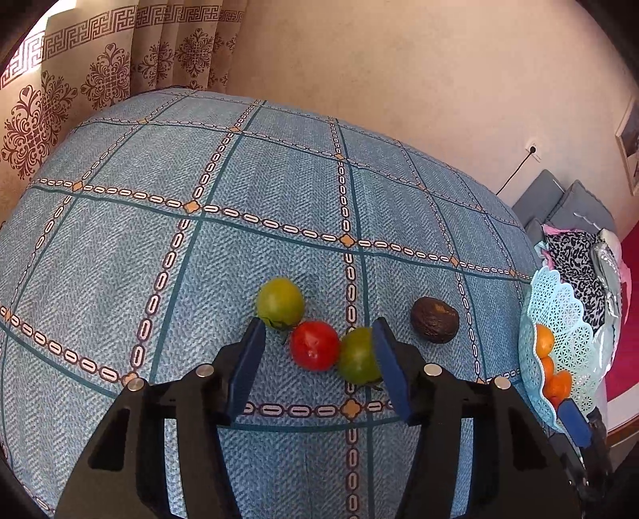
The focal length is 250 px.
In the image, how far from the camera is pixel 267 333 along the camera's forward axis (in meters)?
0.14

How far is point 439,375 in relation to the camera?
72 mm

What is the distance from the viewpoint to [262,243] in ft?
0.57

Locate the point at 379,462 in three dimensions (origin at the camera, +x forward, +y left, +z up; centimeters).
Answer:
(11.0, -3.8, -12.3)

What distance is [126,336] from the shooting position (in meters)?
0.10

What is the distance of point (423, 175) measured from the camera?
34.1cm

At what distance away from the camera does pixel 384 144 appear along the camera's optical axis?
365 millimetres

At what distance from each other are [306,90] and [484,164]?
96.5 cm

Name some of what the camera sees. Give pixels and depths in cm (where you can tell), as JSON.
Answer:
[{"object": "green tomato", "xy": [358, 354], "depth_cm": 12.4}, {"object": "dark avocado", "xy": [434, 325], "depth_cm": 15.5}, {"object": "basket", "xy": [567, 319]}, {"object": "red tomato", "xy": [314, 350], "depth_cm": 12.3}]

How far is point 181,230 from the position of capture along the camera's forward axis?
0.508ft

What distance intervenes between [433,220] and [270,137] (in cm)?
21.5

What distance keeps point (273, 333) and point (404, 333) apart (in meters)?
0.10

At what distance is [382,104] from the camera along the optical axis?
2.802ft

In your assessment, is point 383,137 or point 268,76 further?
point 268,76

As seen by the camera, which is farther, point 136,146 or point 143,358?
point 136,146

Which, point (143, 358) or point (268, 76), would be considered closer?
point (143, 358)

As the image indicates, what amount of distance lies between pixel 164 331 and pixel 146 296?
0.083 feet

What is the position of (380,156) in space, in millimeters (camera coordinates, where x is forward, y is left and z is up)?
(326, -92, 154)
